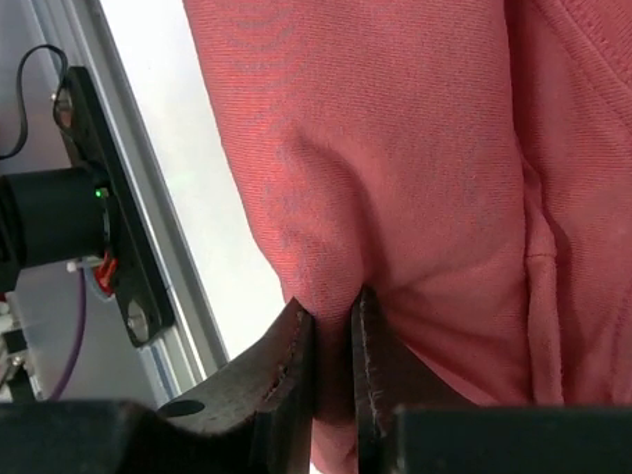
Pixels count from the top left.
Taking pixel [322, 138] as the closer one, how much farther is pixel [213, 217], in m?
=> 0.174
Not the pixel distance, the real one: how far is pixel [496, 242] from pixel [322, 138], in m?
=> 0.050
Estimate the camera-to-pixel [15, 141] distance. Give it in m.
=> 0.597
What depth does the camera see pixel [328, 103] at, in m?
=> 0.120
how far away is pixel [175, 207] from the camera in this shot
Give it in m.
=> 0.333
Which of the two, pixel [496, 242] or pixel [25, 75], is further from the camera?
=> pixel [25, 75]
